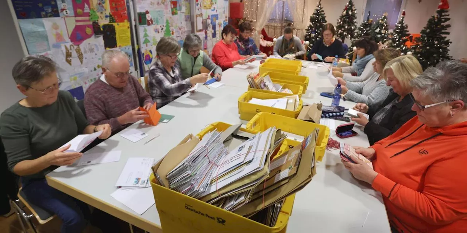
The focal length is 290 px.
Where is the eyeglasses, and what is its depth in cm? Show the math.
Location: (427, 106)
Opposite edges: (413, 102), (454, 101)
Span in pixels = √((454 - 413)² + (102 - 101)²) = 41 px
True span ≈ 16.2 cm
Depth = focal length × true span / span in pixels = 290 × 16.2 / 41 = 114.6 cm
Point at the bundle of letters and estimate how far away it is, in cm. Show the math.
Location: (238, 169)
Opposite edges: (154, 171), (313, 166)
Span in pixels = √((313 - 154)² + (171 - 166)²) = 159 px
True span ≈ 48.9 cm
Depth = focal length × true span / span in pixels = 290 × 48.9 / 159 = 89.2 cm
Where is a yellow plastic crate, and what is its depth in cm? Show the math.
Location: (291, 128)
Opposite edges: (251, 119), (327, 141)
Span in pixels = √((327 - 251)² + (141 - 119)²) = 79 px
True span ≈ 40.2 cm
Depth = focal length × true span / span in pixels = 290 × 40.2 / 79 = 147.6 cm
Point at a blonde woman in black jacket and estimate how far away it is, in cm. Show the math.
Location: (393, 101)
Opposite edges: (370, 144), (413, 56)
Span in pixels = √((413 - 370)² + (144 - 56)²) = 98 px
True span ≈ 54.3 cm
Depth = focal length × true span / span in pixels = 290 × 54.3 / 98 = 160.7 cm
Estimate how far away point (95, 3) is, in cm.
234.1
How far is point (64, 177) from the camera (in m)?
1.188
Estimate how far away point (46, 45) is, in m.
2.048
